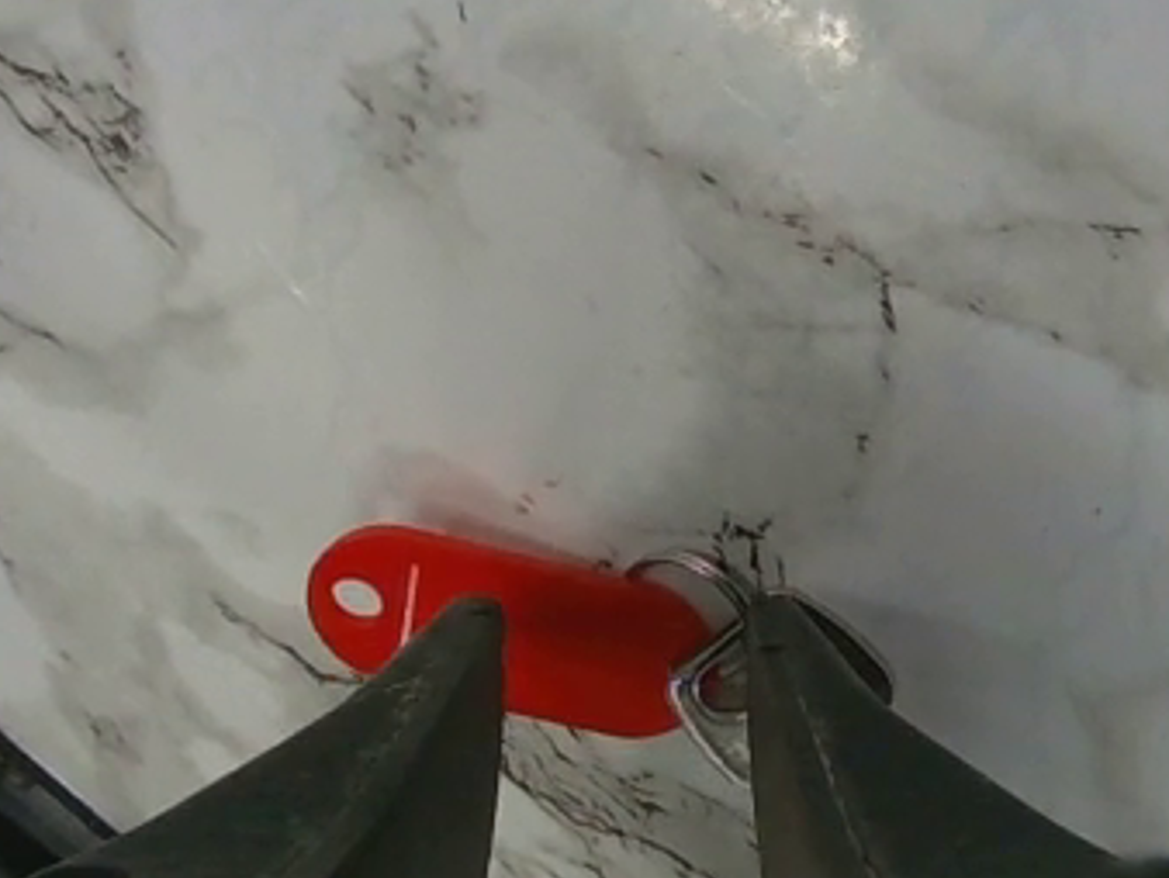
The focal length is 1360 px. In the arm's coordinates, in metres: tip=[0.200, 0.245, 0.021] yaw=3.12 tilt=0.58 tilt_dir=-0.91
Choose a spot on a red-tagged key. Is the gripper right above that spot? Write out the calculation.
Red-tagged key: pixel (593, 637)
Spot straight below the gripper: (642, 599)
Offset right in the image ≈ -0.005 m
Offset up in the image ≈ -0.005 m
Image right, in the arm's axes = (cos(yaw), sin(yaw)) = (cos(3.12), sin(3.12)) = (-1.000, 0.022)
Image up, in the arm's axes = (-sin(yaw), cos(yaw)) = (-0.022, -1.000)
Move = offset right · image right + offset up · image up = -0.005 · (-1.000, 0.022) + (-0.005) · (-0.022, -1.000) = (0.005, 0.005) m
New position = tip + move = (0.200, 0.245) + (0.005, 0.005) = (0.205, 0.250) m
Distance to move = √(0.005² + 0.005²) = 0.007 m
Lined up (within 0.02 m)? 0.007 < 0.02, so yes
